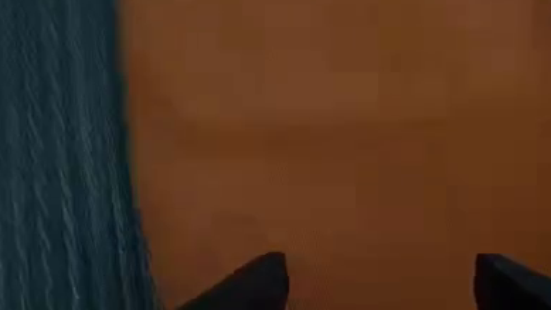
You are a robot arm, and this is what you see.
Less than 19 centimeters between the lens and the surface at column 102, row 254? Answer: yep
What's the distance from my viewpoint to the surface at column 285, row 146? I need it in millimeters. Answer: 145 millimeters
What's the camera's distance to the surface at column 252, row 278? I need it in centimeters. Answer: 8.8 centimeters
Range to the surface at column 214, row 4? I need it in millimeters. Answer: 161 millimeters
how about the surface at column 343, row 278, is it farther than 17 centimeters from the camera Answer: nope
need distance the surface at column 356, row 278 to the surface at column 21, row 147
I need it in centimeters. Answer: 11.2 centimeters
